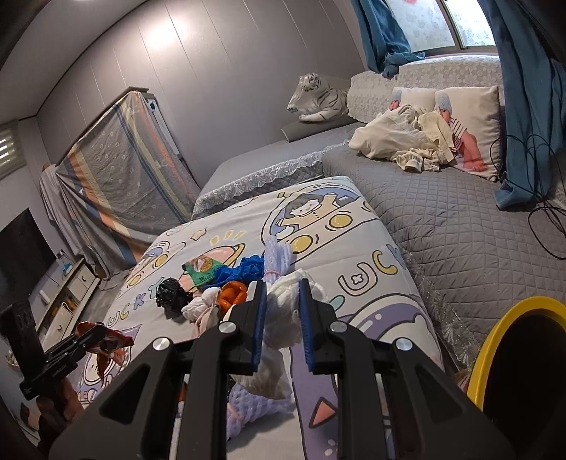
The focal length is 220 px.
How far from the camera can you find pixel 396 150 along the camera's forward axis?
806 millimetres

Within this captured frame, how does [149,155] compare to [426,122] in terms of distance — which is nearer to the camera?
[426,122]

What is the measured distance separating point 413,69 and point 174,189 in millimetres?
2149

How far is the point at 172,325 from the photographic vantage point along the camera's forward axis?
0.34 metres

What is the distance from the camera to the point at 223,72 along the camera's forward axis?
5.782 ft

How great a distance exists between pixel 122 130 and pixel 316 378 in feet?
7.38

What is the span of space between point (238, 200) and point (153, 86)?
1.80 metres

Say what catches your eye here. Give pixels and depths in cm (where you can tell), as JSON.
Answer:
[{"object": "bin", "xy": [524, 303]}, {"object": "white plastic wad", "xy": [283, 318], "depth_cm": 11.4}, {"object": "orange wrapper", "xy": [110, 341]}]

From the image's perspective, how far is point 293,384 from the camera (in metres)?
0.19

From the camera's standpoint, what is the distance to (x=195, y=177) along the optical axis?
7.589 feet

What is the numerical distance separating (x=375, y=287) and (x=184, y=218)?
79.90 inches

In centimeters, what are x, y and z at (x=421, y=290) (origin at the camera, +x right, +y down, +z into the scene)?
(39.3, 17.1, 51.1)

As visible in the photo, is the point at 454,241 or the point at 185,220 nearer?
the point at 454,241

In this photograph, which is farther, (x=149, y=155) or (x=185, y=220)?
(x=185, y=220)

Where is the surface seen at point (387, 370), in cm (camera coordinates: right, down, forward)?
(3.8, 5.1, 6.0)

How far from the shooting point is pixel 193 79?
174.6 centimetres

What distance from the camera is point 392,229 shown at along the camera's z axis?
0.62m

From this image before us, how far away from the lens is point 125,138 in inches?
58.79
